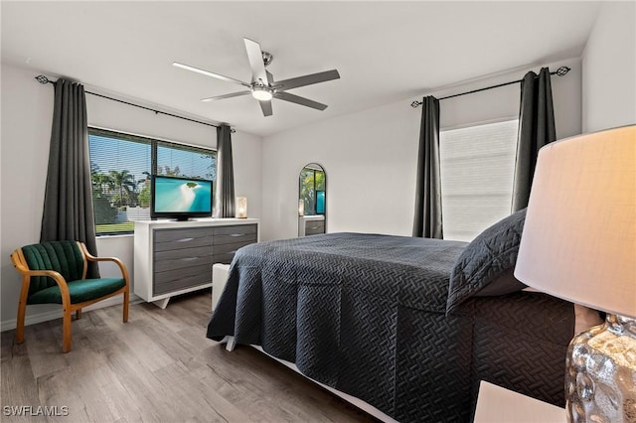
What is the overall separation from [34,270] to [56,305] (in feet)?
2.61

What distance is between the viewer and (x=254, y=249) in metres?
2.12

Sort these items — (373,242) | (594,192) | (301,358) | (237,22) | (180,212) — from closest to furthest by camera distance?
(594,192), (301,358), (237,22), (373,242), (180,212)

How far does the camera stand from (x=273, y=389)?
5.82ft

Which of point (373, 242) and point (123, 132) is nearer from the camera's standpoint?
point (373, 242)

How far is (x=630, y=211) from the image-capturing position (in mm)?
392

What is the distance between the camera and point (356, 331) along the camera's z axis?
1494 mm

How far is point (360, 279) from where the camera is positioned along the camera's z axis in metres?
1.53

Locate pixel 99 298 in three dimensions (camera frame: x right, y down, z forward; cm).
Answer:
(-195, 78, 250)

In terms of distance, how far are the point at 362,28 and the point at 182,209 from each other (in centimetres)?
306

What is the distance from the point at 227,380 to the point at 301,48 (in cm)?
255

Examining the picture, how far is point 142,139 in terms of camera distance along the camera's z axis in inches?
143

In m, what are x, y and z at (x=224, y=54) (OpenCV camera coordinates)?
(-0.80, -1.35, 2.40)

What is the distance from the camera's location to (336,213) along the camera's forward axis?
4203 millimetres

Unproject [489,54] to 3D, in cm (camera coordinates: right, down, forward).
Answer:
(147, -136, 241)

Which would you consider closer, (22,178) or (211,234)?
(22,178)

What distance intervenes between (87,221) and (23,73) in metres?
1.53

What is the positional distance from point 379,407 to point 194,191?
11.5 feet

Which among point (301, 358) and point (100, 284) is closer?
point (301, 358)

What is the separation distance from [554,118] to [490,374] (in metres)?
2.53

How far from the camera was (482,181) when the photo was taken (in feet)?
9.96

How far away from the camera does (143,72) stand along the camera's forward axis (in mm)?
2754

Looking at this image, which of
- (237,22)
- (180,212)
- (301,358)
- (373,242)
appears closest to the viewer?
(301,358)
